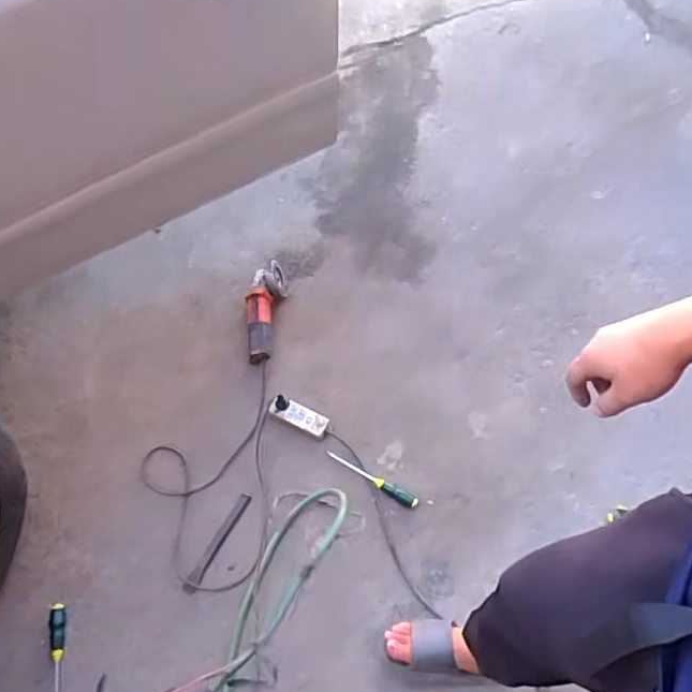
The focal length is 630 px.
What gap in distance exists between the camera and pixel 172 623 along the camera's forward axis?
1.35 m

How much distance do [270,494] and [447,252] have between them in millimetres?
876

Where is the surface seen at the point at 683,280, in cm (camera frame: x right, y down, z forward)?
(96.5, -18.7, 179.4)

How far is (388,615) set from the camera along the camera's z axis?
1327 millimetres

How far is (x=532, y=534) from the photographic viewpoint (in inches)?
56.18

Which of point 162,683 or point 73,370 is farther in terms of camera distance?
point 73,370

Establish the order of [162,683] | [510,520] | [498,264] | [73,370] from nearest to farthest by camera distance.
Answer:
[162,683]
[510,520]
[73,370]
[498,264]

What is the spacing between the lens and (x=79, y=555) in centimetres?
141.6

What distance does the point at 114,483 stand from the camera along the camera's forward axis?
1.50m

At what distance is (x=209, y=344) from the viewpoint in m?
1.69

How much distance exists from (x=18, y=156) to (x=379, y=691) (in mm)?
1406

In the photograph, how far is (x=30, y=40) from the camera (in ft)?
3.93

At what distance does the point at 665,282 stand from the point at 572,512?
30.03 inches

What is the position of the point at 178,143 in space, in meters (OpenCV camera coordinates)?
(-0.397, -0.481, 1.486)

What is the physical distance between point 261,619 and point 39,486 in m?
0.65

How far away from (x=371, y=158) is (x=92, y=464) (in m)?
1.30

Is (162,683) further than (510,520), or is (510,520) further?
(510,520)

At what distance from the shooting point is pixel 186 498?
1.47m

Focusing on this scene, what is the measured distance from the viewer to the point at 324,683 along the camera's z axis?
1.25 metres

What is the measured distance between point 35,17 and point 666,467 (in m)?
1.63

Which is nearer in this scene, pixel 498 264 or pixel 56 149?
pixel 56 149

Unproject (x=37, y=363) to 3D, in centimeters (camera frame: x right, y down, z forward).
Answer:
(-80.9, 4.5, 164.5)

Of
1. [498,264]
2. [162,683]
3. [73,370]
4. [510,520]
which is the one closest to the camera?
[162,683]
